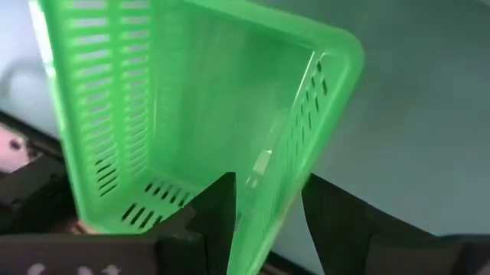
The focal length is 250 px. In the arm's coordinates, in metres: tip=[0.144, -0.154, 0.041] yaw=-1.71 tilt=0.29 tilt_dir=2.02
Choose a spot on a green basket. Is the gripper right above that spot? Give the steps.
Green basket: at (184, 114)
Spot straight below the gripper: (281, 143)
Gap right in the picture ≈ -0.066 m
Gap up in the picture ≈ 0.005 m
Picture right, in the arm's axes = (cos(yaw), sin(yaw)) = (cos(-1.71), sin(-1.71)) = (-0.139, -0.990)
Picture up, in the arm's axes = (-sin(yaw), cos(yaw)) = (0.990, -0.139)
Move = gap right * picture right + gap up * picture up = -0.066 * (-0.139, -0.990) + 0.005 * (0.990, -0.139) = (0.014, 0.065) m
New position = tip + move = (0.144, -0.154) + (0.014, 0.065) = (0.158, -0.089) m
Length of the move = sqrt(0.014^2 + 0.065^2) = 0.066 m
Lined up (within 0.02 m)? 0.066 >= 0.02, so no
